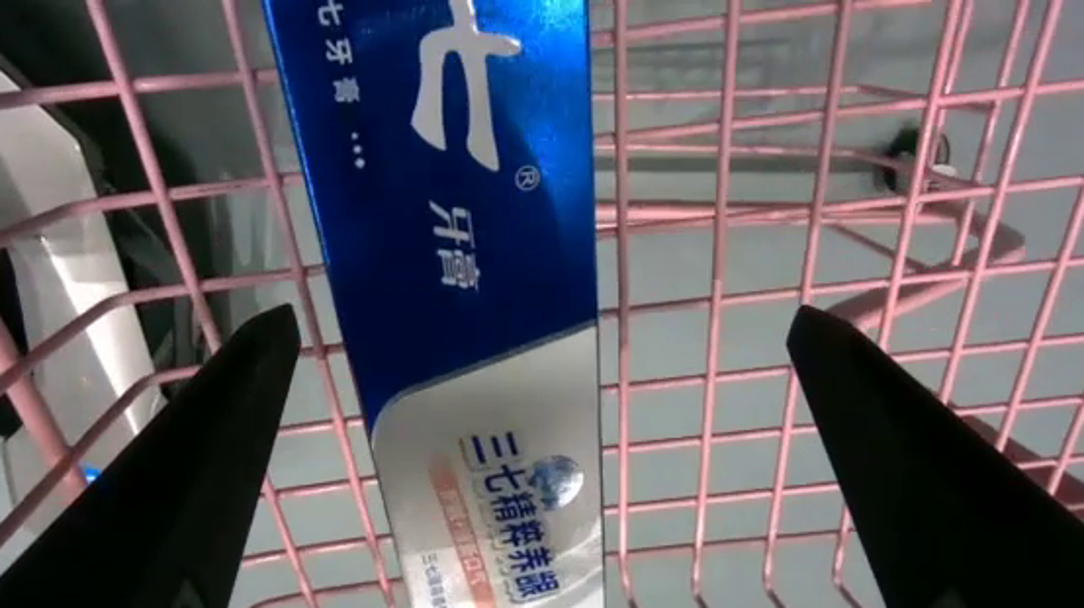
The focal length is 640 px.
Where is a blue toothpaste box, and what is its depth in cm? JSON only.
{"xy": [439, 85], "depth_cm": 7.9}
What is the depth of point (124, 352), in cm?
60.8
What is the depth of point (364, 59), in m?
0.08
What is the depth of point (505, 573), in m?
0.12
